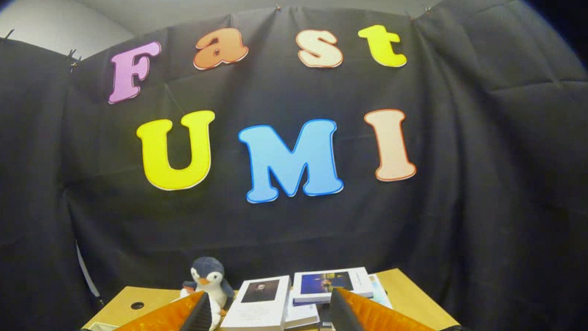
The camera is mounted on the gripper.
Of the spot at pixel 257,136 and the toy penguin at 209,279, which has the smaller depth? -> toy penguin at 209,279
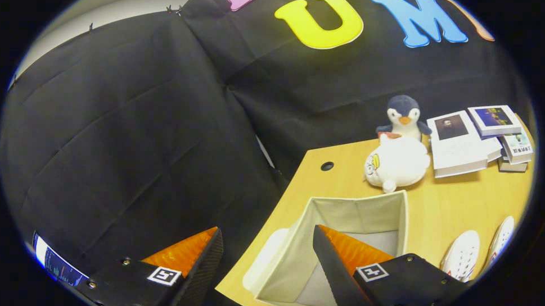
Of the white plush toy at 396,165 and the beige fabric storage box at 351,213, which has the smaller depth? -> beige fabric storage box
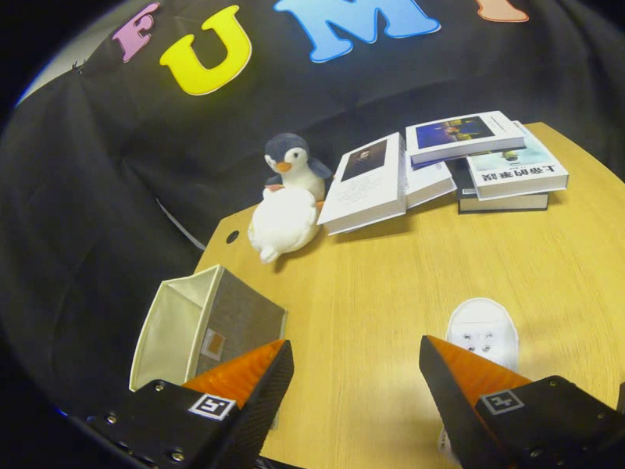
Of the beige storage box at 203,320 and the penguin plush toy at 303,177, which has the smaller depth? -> beige storage box
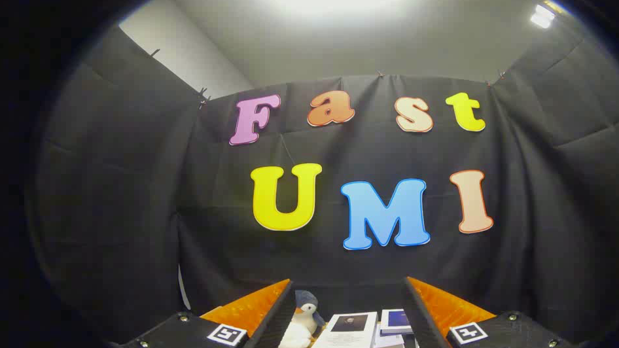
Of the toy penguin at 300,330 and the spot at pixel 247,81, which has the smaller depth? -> toy penguin at 300,330
